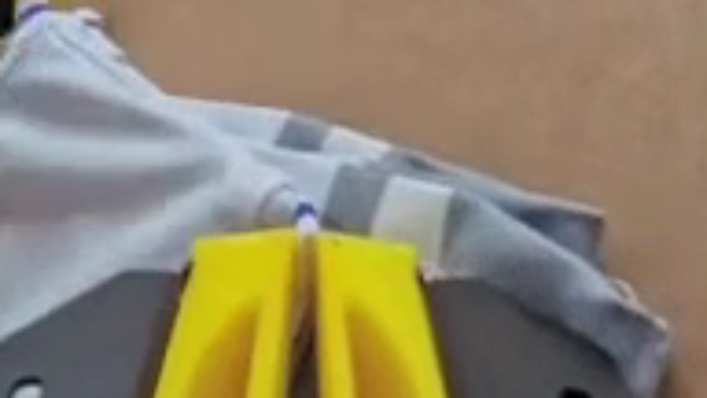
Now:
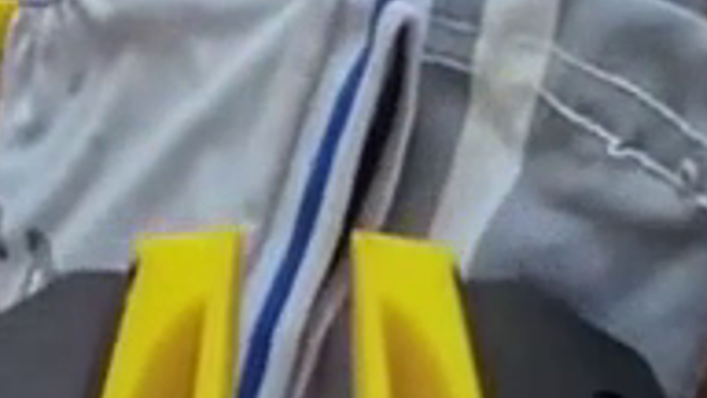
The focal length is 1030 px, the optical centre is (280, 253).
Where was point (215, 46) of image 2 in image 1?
[96, 226]
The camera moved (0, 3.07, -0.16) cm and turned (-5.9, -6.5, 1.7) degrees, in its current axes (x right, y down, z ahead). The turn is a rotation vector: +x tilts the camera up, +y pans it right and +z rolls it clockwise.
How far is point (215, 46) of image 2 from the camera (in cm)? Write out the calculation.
Same point in image 1: (96, 226)
Lens distortion: small
Corrected for the turn = (96, 226) rotated by (5.9, 6.5, -1.7) degrees = (212, 124)
Parallax in y = 124 − 46 = 78 px
Pixels from centre = 124 − 253 = -129 px
Depth = (focal length × move down − pixels from centre × move ahead) ÷ parallax = (1030 × 3.07 − (-129) × (-0.16)) ÷ 78 = (3162.1 − 20.64) ÷ 78 = 3141.46 ÷ 78 = 40.3 cm
